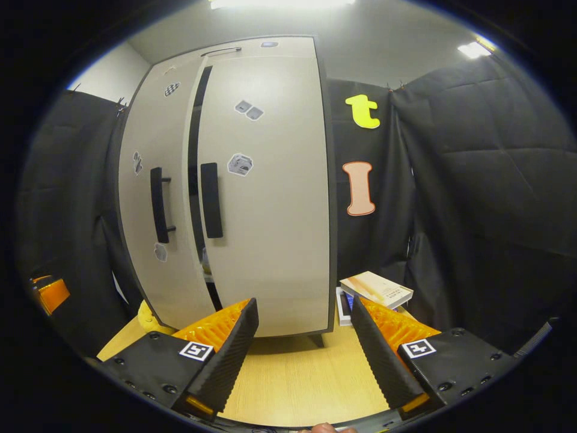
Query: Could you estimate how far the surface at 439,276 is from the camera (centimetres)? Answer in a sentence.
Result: From the viewpoint of this photo, the surface at 439,276 is 65.9 centimeters away.
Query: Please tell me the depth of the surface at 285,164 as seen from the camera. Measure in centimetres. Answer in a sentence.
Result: The depth of the surface at 285,164 is 31.2 centimeters.
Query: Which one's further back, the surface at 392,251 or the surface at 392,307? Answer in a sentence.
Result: Comparing the surface at 392,251 with the surface at 392,307, the object at greater depth is the surface at 392,251.
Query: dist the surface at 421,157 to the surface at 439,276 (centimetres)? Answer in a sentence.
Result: As the crow flies, the surface at 421,157 to the surface at 439,276 is 66.4 centimeters.
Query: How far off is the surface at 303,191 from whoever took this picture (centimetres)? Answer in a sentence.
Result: The z-distance from the camera to the surface at 303,191 is 32.4 centimeters.
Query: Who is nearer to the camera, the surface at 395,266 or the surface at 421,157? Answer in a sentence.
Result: Looking at the surface at 395,266 and the surface at 421,157, what sits nearer the lens is the surface at 421,157.
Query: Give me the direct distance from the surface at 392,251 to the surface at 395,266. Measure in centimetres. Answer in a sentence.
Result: The surface at 392,251 and the surface at 395,266 are 9.7 centimeters apart.
